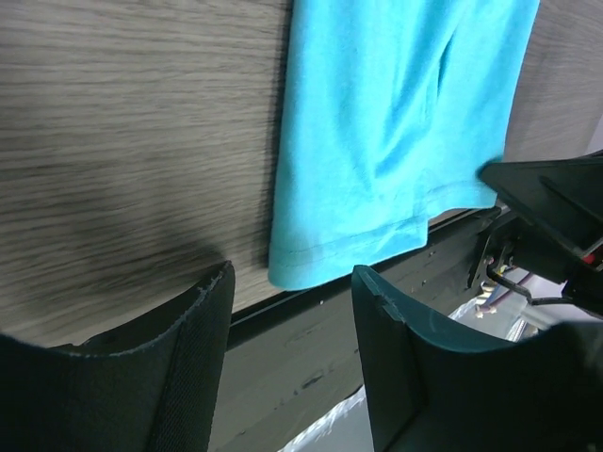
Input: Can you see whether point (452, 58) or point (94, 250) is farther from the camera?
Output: point (452, 58)
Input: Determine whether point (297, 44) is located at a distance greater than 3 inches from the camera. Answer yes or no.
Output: yes
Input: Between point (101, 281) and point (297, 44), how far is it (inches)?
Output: 4.0 inches
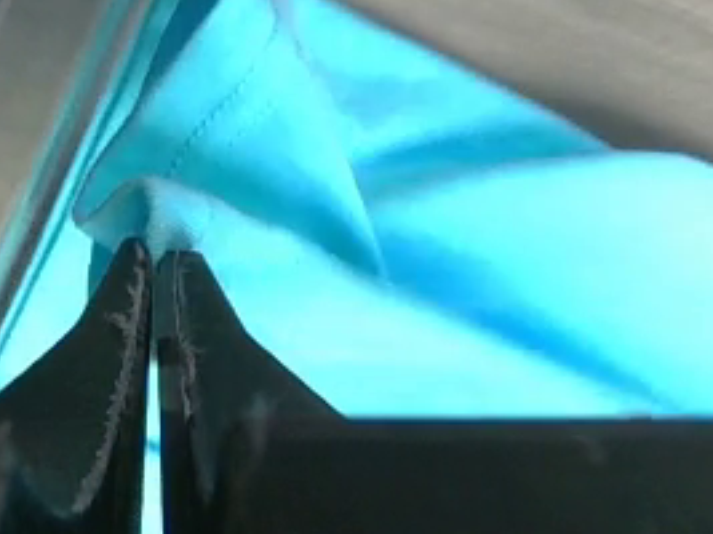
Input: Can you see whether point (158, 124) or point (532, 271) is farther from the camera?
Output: point (532, 271)
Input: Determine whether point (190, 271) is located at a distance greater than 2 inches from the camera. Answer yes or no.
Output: yes
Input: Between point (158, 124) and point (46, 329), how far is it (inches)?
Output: 2.0 inches
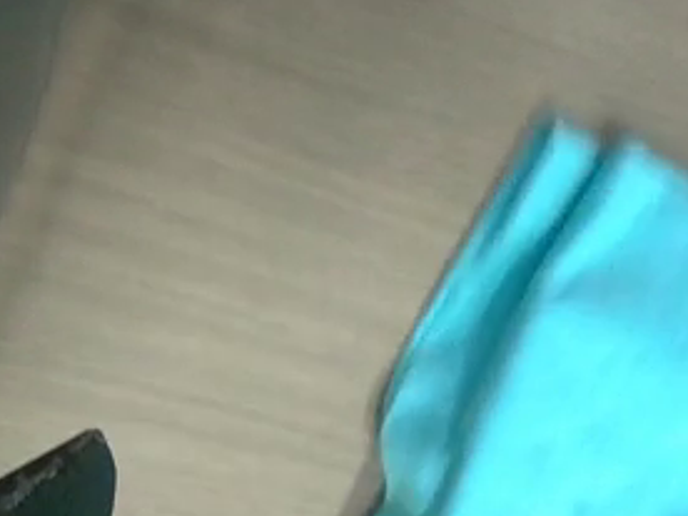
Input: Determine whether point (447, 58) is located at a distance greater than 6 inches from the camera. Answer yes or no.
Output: yes
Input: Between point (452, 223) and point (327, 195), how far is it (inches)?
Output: 1.4 inches
